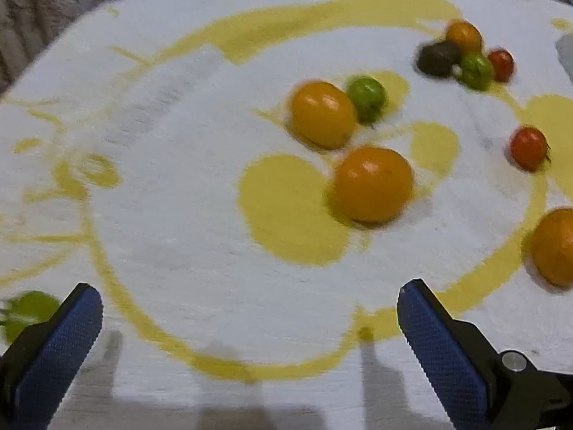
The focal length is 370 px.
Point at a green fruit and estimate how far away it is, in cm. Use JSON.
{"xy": [367, 94], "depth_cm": 21.6}
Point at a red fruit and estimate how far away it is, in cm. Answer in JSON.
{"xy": [527, 148], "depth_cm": 17.8}
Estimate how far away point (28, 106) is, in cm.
27.9
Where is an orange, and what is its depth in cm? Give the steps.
Location: (374, 177)
Edge pixels: (373, 146), (373, 223)
Span in pixels = 223 - 146 = 77 px
Actual span: about 3.6 cm
Distance = focal length * actual span / span in pixels = 370 * 3.6 / 77 = 17.3 cm
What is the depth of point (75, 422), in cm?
11.5
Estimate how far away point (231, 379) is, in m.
0.130
